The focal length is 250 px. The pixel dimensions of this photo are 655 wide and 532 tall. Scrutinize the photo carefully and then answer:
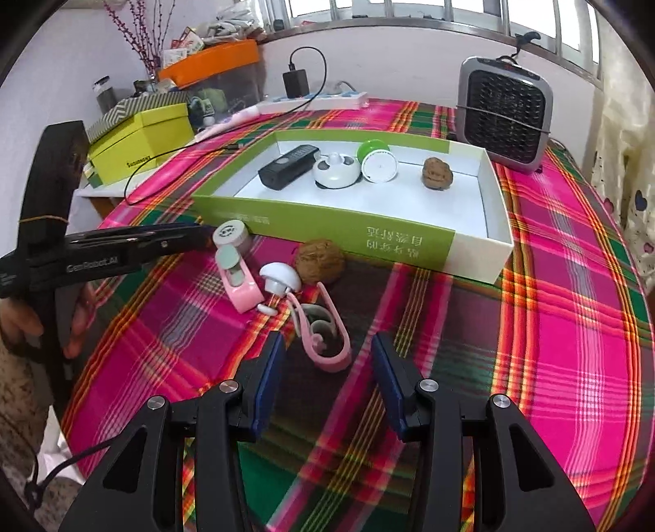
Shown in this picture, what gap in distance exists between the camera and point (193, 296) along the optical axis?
16.7 centimetres

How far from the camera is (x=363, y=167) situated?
0.209 meters

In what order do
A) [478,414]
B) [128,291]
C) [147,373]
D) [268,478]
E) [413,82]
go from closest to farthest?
[478,414] < [268,478] < [147,373] < [128,291] < [413,82]

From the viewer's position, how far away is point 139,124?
0.319m

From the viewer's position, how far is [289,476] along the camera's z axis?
89mm

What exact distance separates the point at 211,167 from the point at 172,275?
206 mm

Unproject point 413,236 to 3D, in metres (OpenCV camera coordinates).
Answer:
(0.050, -0.021, 0.136)

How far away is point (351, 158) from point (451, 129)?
0.236 metres

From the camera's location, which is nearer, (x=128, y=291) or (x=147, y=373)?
(x=147, y=373)

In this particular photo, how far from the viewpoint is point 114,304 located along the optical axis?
174 millimetres

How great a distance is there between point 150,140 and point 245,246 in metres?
0.415

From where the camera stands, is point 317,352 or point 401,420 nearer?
point 401,420

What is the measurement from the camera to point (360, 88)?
1.675ft

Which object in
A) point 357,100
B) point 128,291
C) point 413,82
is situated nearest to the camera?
point 128,291

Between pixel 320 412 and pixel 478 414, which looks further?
pixel 320 412

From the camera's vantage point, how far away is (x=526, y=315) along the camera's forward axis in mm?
121

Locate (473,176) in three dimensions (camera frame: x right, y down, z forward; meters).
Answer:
(0.154, -0.102, 0.216)

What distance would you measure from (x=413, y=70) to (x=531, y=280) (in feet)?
1.857

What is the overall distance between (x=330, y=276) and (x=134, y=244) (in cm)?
11.8

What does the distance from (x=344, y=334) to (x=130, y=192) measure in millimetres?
465

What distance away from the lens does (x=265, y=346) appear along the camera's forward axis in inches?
4.05

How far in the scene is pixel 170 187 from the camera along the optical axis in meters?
0.303

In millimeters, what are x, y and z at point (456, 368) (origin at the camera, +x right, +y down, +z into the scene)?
(68, 49, 112)
